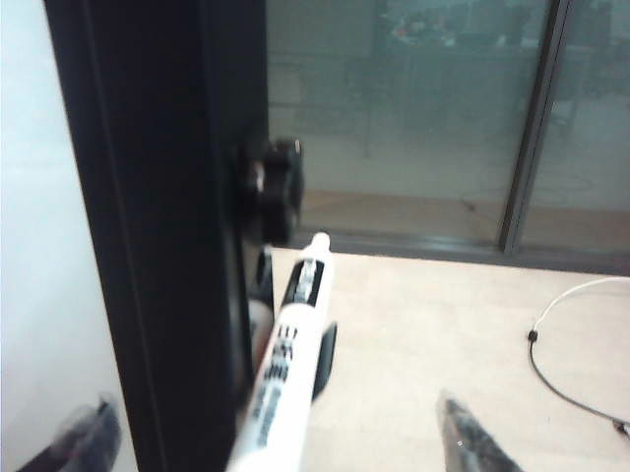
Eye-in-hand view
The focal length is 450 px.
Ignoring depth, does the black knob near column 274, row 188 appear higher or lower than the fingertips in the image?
higher

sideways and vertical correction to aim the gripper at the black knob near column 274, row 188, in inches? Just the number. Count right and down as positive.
0.0, -1.7

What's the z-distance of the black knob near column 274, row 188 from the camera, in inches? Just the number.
3.5

